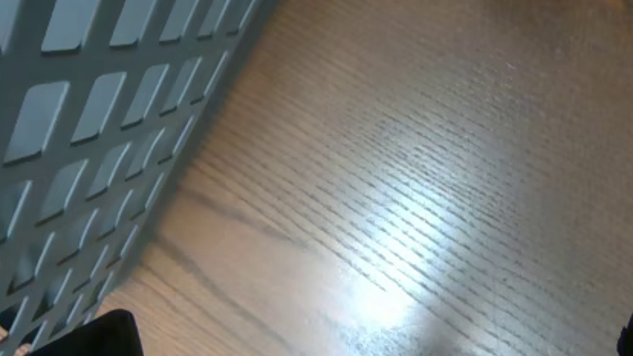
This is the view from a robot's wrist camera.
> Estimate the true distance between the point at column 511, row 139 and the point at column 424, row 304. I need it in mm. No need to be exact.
102 millimetres
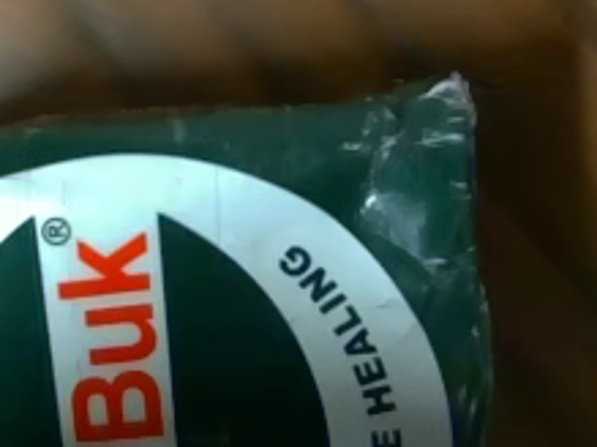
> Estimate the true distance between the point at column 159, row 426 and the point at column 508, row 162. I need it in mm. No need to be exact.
51 millimetres
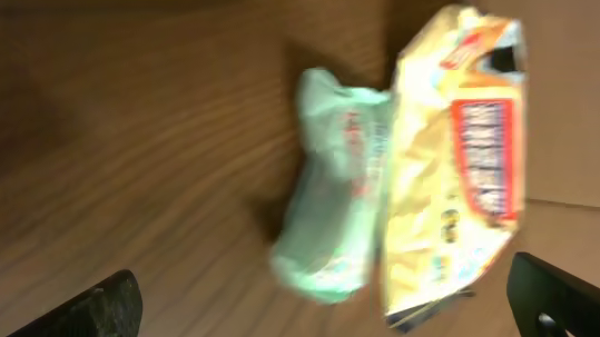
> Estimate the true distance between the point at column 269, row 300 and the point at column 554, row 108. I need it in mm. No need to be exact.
297 millimetres
